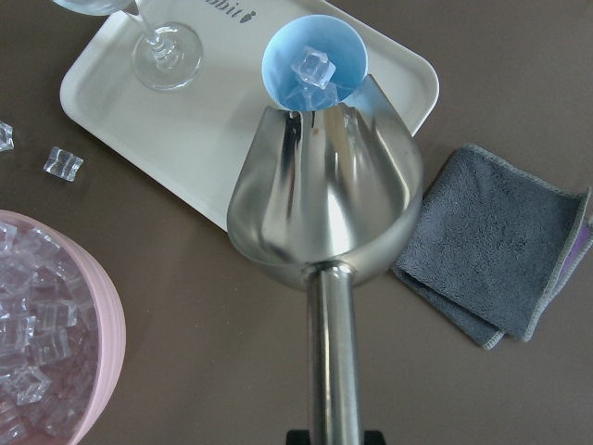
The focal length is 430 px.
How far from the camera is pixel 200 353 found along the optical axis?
369 millimetres

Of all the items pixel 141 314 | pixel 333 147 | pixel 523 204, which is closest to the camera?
pixel 333 147

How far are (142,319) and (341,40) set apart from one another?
0.288 meters

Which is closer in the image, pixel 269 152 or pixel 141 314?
pixel 269 152

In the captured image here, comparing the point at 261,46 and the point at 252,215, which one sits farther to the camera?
the point at 261,46

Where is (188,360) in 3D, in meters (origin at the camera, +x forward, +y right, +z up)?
(0.369, -0.094, -0.120)

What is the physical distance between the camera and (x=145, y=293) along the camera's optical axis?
15.05 inches

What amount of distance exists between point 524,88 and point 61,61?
437 millimetres

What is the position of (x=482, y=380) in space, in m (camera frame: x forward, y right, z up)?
(0.339, 0.146, -0.126)

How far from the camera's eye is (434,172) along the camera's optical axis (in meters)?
0.368

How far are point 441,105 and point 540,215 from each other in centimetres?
12.3

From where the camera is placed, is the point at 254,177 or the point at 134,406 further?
the point at 134,406

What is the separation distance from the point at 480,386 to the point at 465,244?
11.3cm

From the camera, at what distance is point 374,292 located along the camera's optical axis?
35.9 centimetres

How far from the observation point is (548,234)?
0.343 metres

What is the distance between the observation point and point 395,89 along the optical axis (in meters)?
0.380

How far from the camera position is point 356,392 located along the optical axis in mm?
115

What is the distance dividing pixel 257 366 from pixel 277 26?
0.309 meters

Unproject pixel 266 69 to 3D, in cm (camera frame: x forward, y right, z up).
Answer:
(32.8, -2.4, 11.6)

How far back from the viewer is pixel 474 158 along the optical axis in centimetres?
35.4

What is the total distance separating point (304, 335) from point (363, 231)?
0.238 meters

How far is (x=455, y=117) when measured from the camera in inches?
14.66

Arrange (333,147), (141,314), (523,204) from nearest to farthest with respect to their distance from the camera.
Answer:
1. (333,147)
2. (523,204)
3. (141,314)
